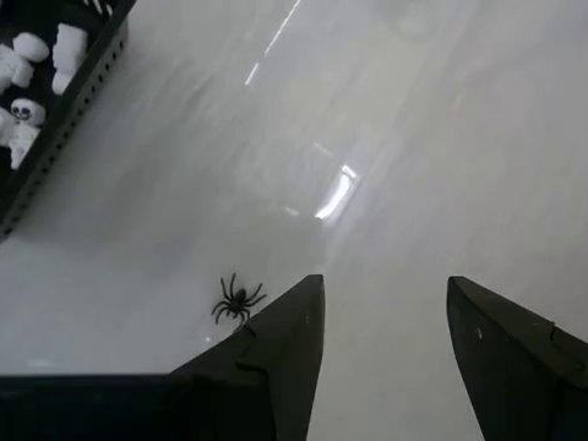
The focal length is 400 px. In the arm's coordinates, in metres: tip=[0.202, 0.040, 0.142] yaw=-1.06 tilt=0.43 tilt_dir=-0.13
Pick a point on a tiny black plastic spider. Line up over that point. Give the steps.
Tiny black plastic spider: at (238, 304)
Going straight down, the gripper lands at: (306, 252)
Error right in the picture ≈ -0.042 m
Error up in the picture ≈ -0.030 m
Picture right, in the arm's axes = (cos(yaw), sin(yaw)) = (cos(-1.06), sin(-1.06)) = (0.489, -0.872)
Picture up, in the arm's axes = (-sin(yaw), cos(yaw)) = (0.872, 0.489)
Move = error right * picture right + error up * picture up = -0.042 * (0.489, -0.872) + (-0.030) * (0.872, 0.489) = (-0.047, 0.022) m
New position = tip + move = (0.202, 0.040) + (-0.047, 0.022) = (0.155, 0.062) m
Distance to move = sqrt((-0.047)^2 + 0.022^2) = 0.052 m
Lined up before moving (within 0.02 m)? 0.052 >= 0.02, so no
